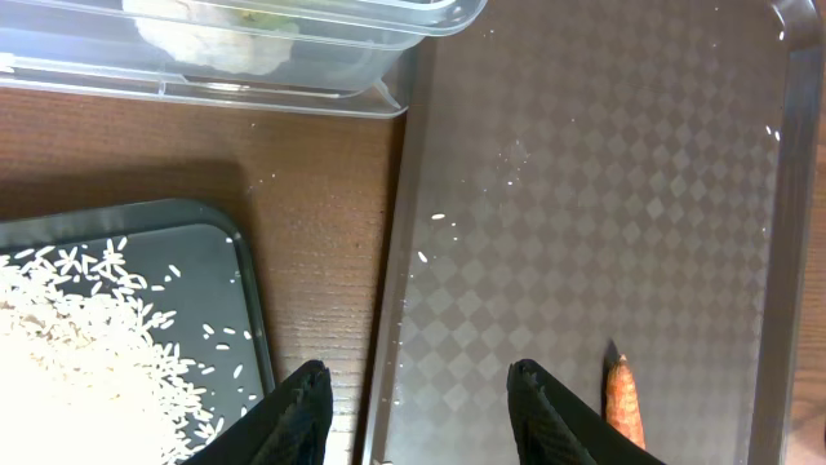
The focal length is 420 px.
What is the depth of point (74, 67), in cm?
18.2
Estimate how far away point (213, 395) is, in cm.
19.7
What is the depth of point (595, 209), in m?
0.261
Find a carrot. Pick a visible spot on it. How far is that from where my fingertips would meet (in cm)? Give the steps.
Where the fingertips would meet: at (411, 382), depth ≈ 9.5 cm
Carrot: at (624, 417), depth ≈ 24.6 cm
Ahead = object depth - fingertip depth = 24.6 - 9.5 = 15.1 cm
Right of the fingertips ≈ 12.4 cm
Down from the fingertips ≈ 7.5 cm
Straight-line distance = sqrt(ahead^2 + right^2 + down^2) = sqrt(15.1^2 + 12.4^2 + 7.5^2) = 20.9 cm
